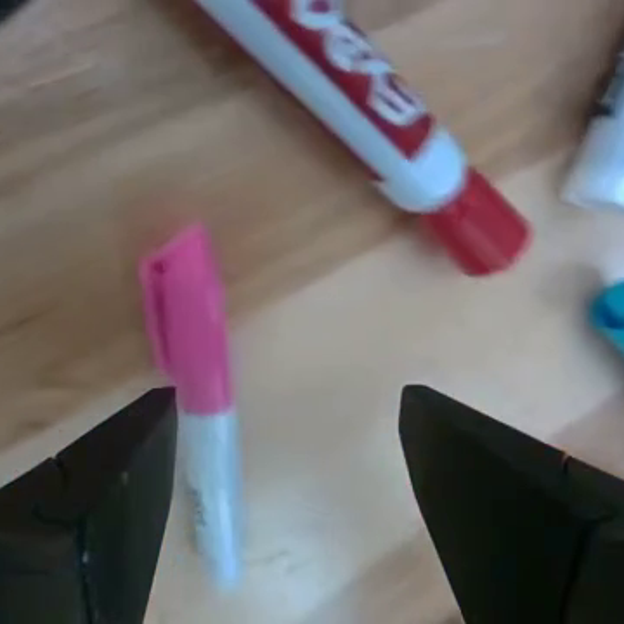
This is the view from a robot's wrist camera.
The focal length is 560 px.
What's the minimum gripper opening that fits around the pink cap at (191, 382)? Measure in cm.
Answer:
1.7 cm
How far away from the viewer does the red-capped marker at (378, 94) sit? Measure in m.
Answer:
0.102 m
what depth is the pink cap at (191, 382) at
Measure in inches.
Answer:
4.8 in
